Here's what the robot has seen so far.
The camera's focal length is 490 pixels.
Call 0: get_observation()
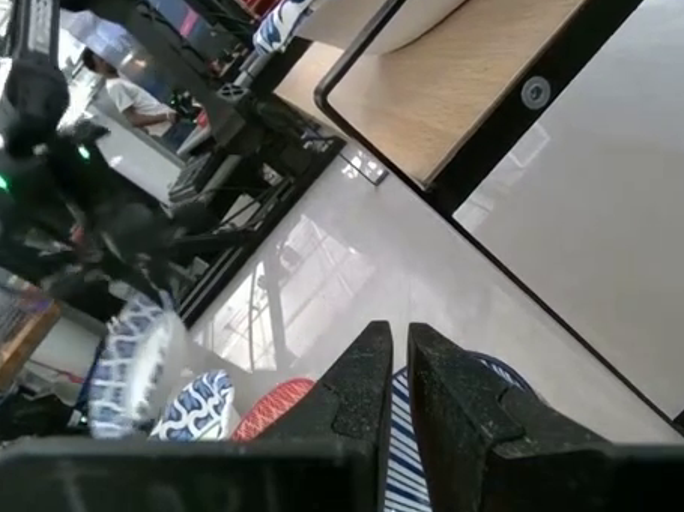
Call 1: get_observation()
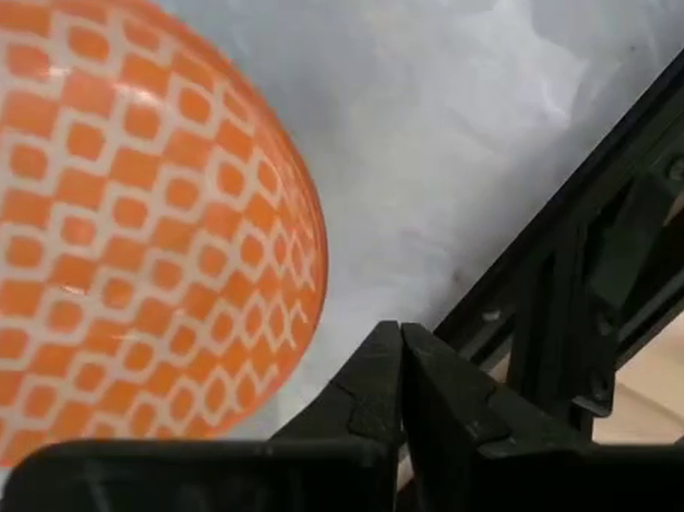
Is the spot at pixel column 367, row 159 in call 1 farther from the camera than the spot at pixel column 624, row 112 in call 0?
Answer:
No
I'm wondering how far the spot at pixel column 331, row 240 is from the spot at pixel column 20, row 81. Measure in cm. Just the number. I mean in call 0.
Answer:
32.4
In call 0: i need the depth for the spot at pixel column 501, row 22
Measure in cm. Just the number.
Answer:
13.6
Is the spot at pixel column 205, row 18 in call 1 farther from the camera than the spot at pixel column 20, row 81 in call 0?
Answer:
No
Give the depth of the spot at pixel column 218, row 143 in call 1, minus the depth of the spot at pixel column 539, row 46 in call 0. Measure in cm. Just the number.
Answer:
2.6
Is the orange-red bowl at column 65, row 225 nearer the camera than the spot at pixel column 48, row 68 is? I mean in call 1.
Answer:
No
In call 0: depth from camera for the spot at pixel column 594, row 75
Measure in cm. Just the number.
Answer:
34.5
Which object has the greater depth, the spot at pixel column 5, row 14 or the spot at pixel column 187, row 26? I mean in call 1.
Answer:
spot at pixel column 187, row 26
